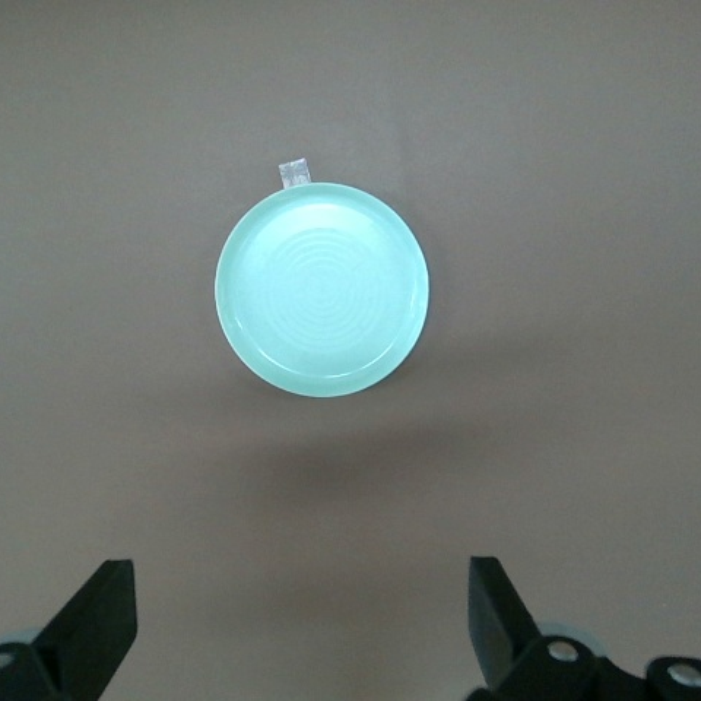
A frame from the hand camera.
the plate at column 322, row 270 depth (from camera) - 49.8 cm.
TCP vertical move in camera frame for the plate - Up.
